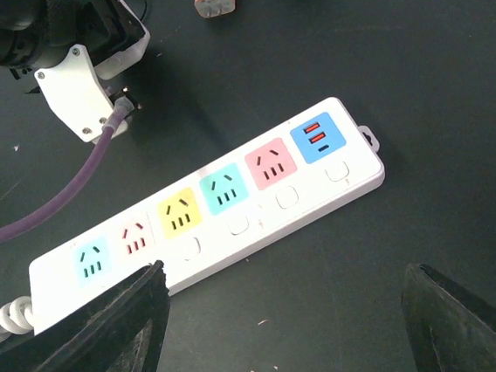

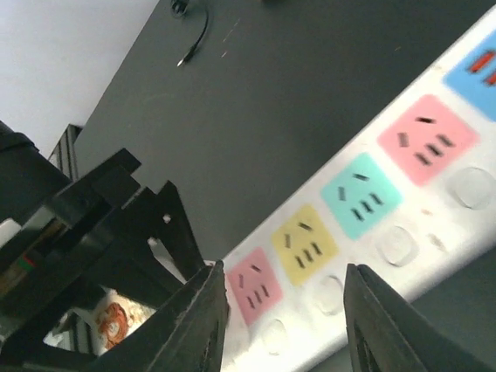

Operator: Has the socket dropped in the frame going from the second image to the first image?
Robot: No.
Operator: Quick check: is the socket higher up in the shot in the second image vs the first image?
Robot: No.
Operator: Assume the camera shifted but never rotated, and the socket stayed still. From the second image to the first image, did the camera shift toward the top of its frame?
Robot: No.
